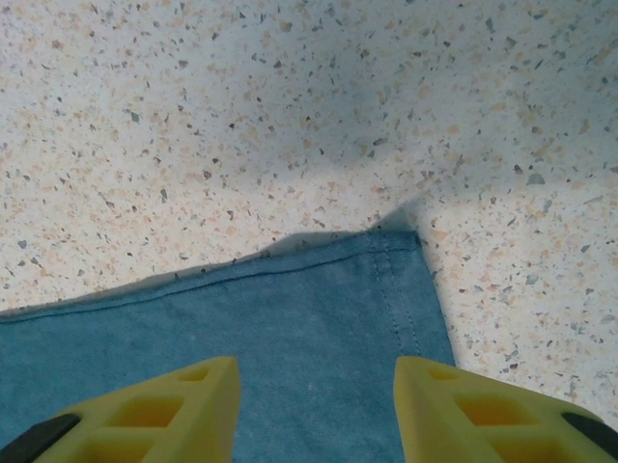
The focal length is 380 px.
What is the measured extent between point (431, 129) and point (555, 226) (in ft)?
0.178

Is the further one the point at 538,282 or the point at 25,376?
the point at 25,376

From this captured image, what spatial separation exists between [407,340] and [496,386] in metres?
0.072

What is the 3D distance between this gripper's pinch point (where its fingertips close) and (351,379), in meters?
0.063

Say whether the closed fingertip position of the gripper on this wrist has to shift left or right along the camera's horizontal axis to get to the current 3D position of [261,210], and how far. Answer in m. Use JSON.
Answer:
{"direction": "left", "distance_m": 0.020}

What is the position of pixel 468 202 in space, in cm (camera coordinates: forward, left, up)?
(13.2, -5.6, 1.2)

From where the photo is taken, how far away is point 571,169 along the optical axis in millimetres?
125

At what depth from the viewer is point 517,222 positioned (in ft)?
0.429

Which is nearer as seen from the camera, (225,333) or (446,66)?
(446,66)

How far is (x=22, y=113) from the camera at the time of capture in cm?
15.3

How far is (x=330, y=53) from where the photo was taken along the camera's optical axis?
13.1 cm

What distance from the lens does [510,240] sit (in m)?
0.132

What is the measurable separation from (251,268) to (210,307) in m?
0.025

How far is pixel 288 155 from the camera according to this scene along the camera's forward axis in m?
0.139

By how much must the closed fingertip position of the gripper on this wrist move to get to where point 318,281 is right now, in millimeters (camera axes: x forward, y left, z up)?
(51, -2, 17)

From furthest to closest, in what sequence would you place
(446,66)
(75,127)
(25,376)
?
(25,376), (75,127), (446,66)

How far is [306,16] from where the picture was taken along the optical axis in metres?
0.130

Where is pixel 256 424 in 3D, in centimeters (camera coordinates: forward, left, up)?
(16.0, 2.3, -8.1)

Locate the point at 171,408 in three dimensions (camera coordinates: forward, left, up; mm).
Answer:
(71, 26, -33)

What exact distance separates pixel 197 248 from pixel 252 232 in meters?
0.024

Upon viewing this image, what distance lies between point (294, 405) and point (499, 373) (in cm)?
8.1

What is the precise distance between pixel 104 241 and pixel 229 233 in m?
0.055

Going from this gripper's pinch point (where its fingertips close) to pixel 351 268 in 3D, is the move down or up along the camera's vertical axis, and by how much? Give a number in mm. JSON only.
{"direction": "up", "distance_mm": 22}

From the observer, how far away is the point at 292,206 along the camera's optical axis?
5.60 inches

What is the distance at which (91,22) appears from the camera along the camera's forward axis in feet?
0.467

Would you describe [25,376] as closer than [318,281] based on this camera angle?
No

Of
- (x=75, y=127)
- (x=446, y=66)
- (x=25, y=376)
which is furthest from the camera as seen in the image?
(x=25, y=376)
